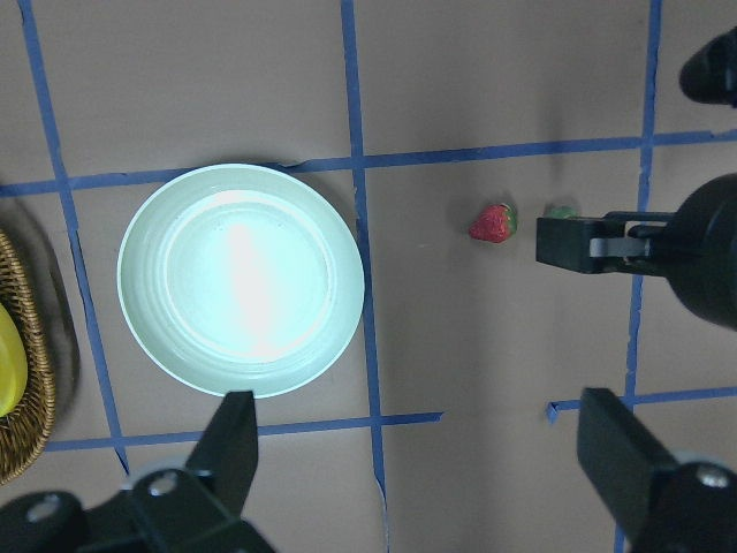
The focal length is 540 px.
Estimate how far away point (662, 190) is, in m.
0.454
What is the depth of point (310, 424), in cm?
49.8
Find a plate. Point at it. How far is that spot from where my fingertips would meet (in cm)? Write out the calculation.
Where the fingertips would meet: at (416, 405), depth ~ 15.9 cm
Plate: at (242, 273), depth ~ 45.1 cm
Forward = object depth - fingertip depth = 45.1 - 15.9 = 29.2 cm
Right of the fingertips ~ -12.5 cm
Down from the fingertips ~ -4.0 cm
Straight-line distance = sqrt(forward**2 + right**2 + down**2) = sqrt(29.2**2 + (-12.5)**2 + (-4.0)**2) = 32.0 cm
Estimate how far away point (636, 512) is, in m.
0.113
